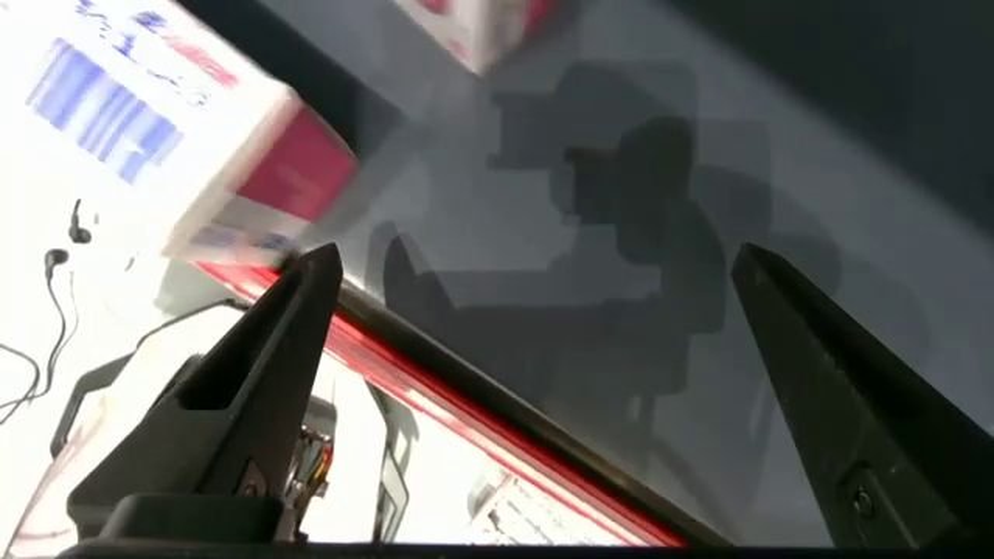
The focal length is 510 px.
In camera coordinates, the barcode at (x=87, y=106) has a depth of 9cm.
Along the camera's viewing axis, the box at (x=477, y=28) is 14cm out.
